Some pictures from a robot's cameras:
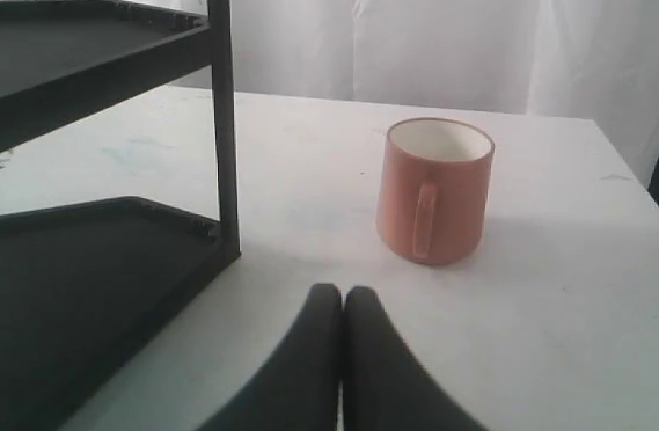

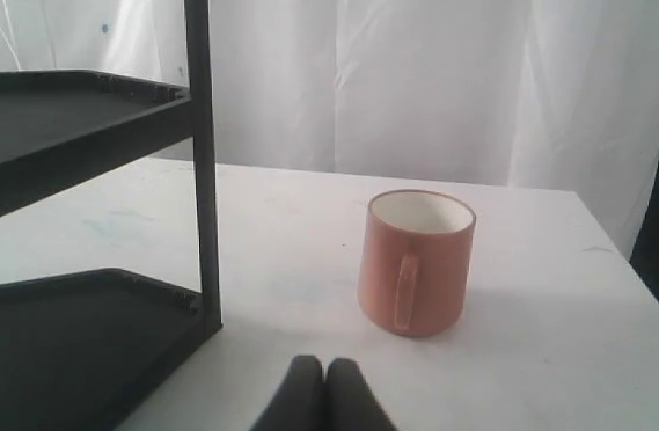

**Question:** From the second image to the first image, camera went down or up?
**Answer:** down

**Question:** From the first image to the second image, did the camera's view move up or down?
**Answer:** up

